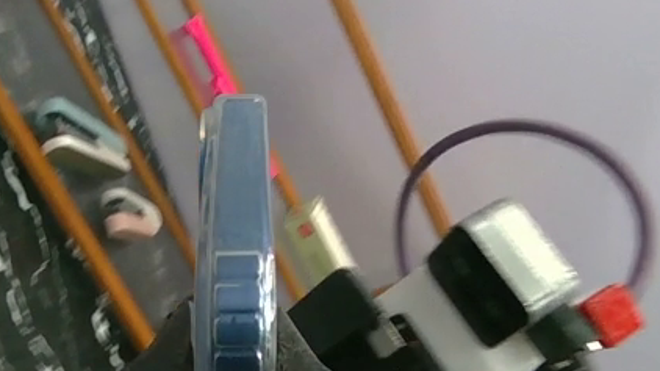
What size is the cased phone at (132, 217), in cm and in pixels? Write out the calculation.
Physical size ≈ 4.9 cm
Endpoints: (128, 188), (135, 239)
Apparent size = √((135 - 128)² + (239 - 188)²) = 51 px
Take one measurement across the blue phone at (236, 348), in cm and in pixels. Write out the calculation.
Physical size ≈ 1.2 cm
Endpoints: (194, 348), (276, 348)
Apparent size = 276 - 194 = 82 px
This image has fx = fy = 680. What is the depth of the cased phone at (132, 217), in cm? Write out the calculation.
Distance from the camera = focal length · physical size / apparent size = 680 · 4.9 / 51 = 65.3 cm
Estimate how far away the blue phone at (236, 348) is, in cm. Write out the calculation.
Distance from the camera = focal length · physical size / apparent size = 680 · 1.2 / 82 = 10.0 cm
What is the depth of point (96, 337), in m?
0.584
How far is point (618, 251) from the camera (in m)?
0.715
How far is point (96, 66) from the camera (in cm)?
77.3
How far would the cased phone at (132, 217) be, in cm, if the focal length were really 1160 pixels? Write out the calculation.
Distance from the camera = focal length · physical size / apparent size = 1160 · 4.9 / 51 = 111.5 cm
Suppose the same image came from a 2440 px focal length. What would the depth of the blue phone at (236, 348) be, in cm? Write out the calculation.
Distance from the camera = focal length · physical size / apparent size = 2440 · 1.2 / 82 = 35.7 cm
